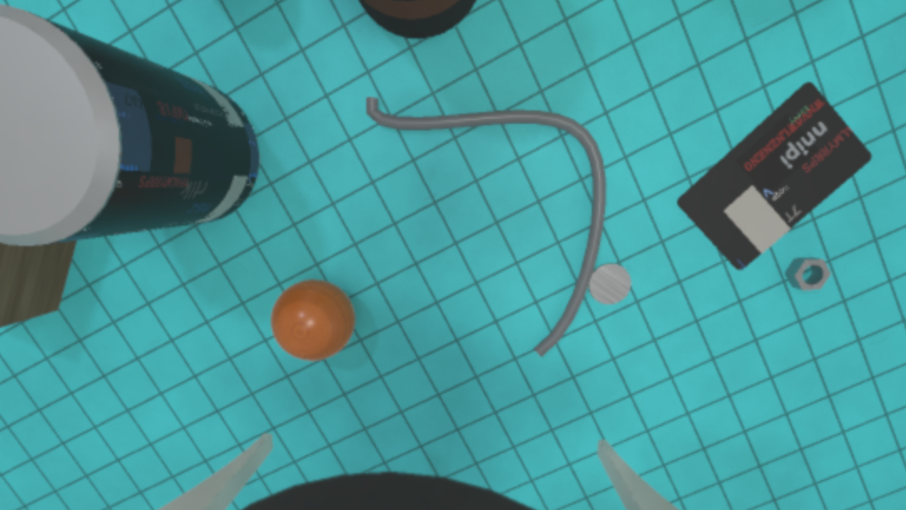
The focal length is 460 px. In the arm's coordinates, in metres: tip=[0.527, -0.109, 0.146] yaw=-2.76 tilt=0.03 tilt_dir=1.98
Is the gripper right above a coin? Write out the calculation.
Coin: pixel (609, 283)
Where the gripper would land: (446, 333)
Error right in the picture ~ 0.090 m
Error up in the picture ~ 0.030 m
Picture right, in the arm's axes = (cos(yaw), sin(yaw)) = (cos(-2.76), sin(-2.76)) = (-0.928, -0.372)
Picture up, in the arm's axes = (-sin(yaw), cos(yaw)) = (0.372, -0.928)
Move = error right * picture right + error up * picture up = 0.090 * (-0.928, -0.372) + 0.030 * (0.372, -0.928) = (-0.072, -0.061) m
Target = tip + move = (0.527, -0.109) + (-0.072, -0.061) = (0.455, -0.170) m
Length of the move = sqrt((-0.072)**2 + (-0.061)**2) = 0.094 m
Lined up (within 0.02 m)? 0.094 >= 0.02, so no
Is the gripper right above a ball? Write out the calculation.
Ball: pixel (313, 320)
Where the gripper would land: (446, 333)
Error right in the picture ~ -0.063 m
Error up in the picture ~ 0.019 m
Picture right, in the arm's axes = (cos(yaw), sin(yaw)) = (cos(-2.76), sin(-2.76)) = (-0.928, -0.372)
Picture up, in the arm's axes = (-sin(yaw), cos(yaw)) = (0.372, -0.928)
Move = error right * picture right + error up * picture up = -0.063 * (-0.928, -0.372) + 0.019 * (0.372, -0.928) = (0.066, 0.006) m
Target = tip + move = (0.527, -0.109) + (0.066, 0.006) = (0.593, -0.103) m
Length of the move = sqrt(0.066**2 + 0.006**2) = 0.066 m
Lined up (within 0.02 m)? 0.066 >= 0.02, so no
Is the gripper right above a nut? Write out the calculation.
Nut: pixel (813, 280)
Where the gripper would land: (446, 333)
Error right in the picture ~ 0.197 m
Error up in the picture ~ 0.033 m
Picture right, in the arm's axes = (cos(yaw), sin(yaw)) = (cos(-2.76), sin(-2.76)) = (-0.928, -0.372)
Picture up, in the arm's axes = (-sin(yaw), cos(yaw)) = (0.372, -0.928)
Move = error right * picture right + error up * picture up = 0.197 * (-0.928, -0.372) + 0.033 * (0.372, -0.928) = (-0.171, -0.104) m
Target = tip + move = (0.527, -0.109) + (-0.171, -0.104) = (0.356, -0.213) m
Length of the move = sqrt((-0.171)**2 + (-0.104)**2) = 0.200 m
Lined up (within 0.02 m)? 0.200 >= 0.02, so no
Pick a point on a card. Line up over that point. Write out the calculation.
Card: pixel (774, 176)
Where the gripper would land: (446, 333)
Error right in the picture ~ 0.172 m
Error up in the picture ~ 0.087 m
Picture right, in the arm's axes = (cos(yaw), sin(yaw)) = (cos(-2.76), sin(-2.76)) = (-0.928, -0.372)
Picture up, in the arm's axes = (-sin(yaw), cos(yaw)) = (0.372, -0.928)
Move = error right * picture right + error up * picture up = 0.172 * (-0.928, -0.372) + 0.087 * (0.372, -0.928) = (-0.127, -0.145) m
Target = tip + move = (0.527, -0.109) + (-0.127, -0.145) = (0.400, -0.254) m
Length of the move = sqrt((-0.127)**2 + (-0.145)**2) = 0.193 m
Already lined up (within 0.02 m)? 0.193 >= 0.02, so no
